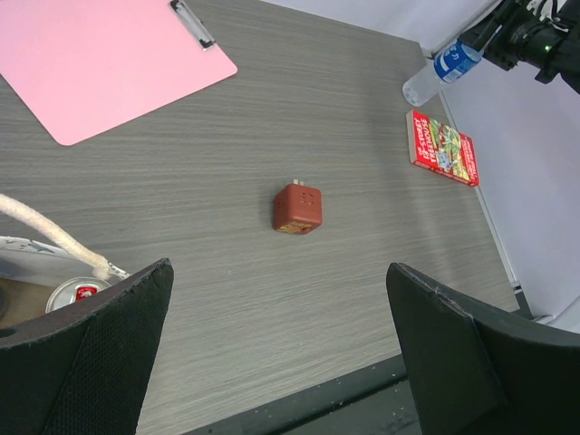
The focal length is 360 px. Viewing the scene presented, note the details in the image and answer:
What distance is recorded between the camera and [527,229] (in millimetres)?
832

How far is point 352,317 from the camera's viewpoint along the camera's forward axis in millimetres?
556

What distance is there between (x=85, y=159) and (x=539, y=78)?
2.243 ft

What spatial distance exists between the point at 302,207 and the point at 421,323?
0.402 m

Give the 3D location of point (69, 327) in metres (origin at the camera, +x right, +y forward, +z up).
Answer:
(-0.048, 0.077, -0.023)

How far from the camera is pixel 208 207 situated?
506 millimetres

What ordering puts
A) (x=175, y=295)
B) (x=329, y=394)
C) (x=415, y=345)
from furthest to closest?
(x=329, y=394) → (x=175, y=295) → (x=415, y=345)

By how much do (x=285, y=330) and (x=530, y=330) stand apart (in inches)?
17.69

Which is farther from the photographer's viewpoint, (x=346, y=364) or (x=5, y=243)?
(x=346, y=364)

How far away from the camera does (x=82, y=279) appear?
290 mm

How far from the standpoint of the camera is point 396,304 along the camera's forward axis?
0.136m

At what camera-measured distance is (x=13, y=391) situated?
6.0 centimetres

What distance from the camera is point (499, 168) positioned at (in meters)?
0.879

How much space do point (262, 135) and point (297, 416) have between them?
425 millimetres

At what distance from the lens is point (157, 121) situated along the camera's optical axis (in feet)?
1.678

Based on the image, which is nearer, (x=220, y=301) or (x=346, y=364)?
(x=220, y=301)

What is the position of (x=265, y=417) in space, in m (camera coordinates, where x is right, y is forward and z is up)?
(-0.032, 0.462, -0.258)
